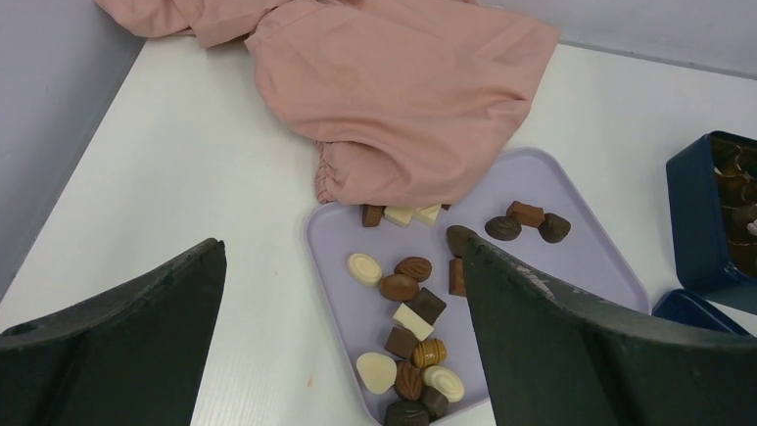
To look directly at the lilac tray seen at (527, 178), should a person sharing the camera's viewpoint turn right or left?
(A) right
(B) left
A
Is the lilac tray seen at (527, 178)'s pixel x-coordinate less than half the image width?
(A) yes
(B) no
B
